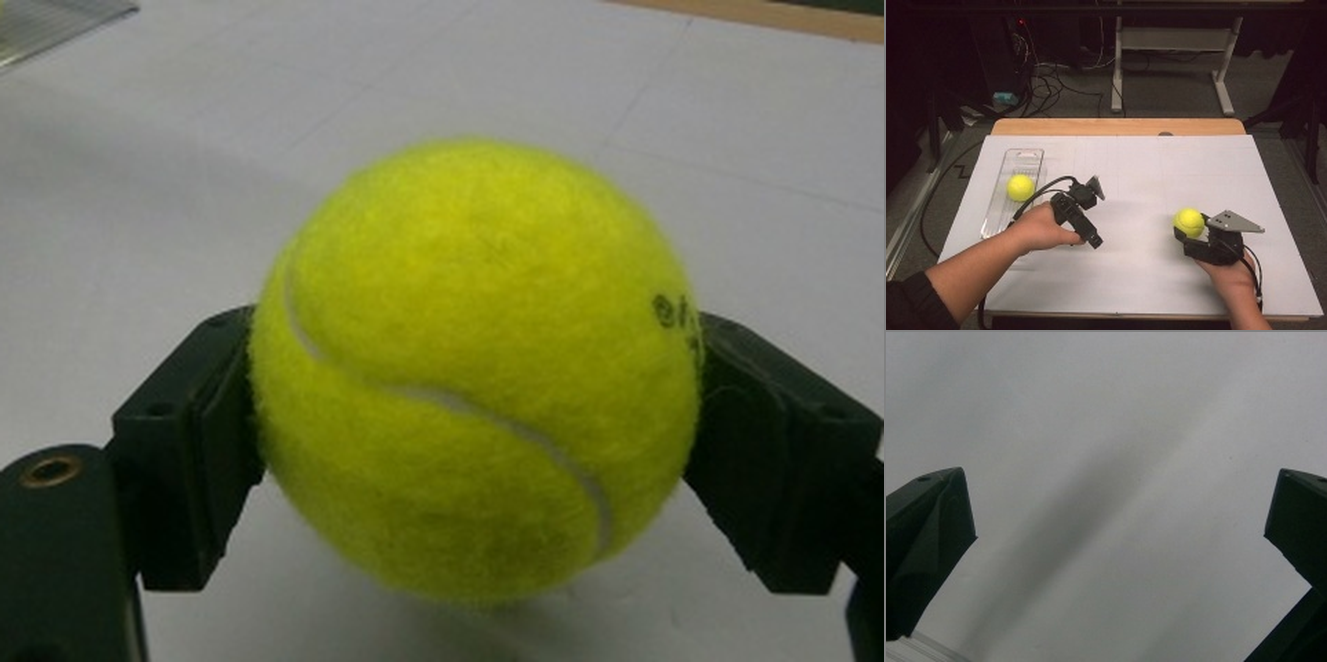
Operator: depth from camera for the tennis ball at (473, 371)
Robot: 5.3 cm
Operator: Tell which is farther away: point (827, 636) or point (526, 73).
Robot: Point (526, 73)
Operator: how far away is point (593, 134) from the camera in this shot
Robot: 25.9 cm
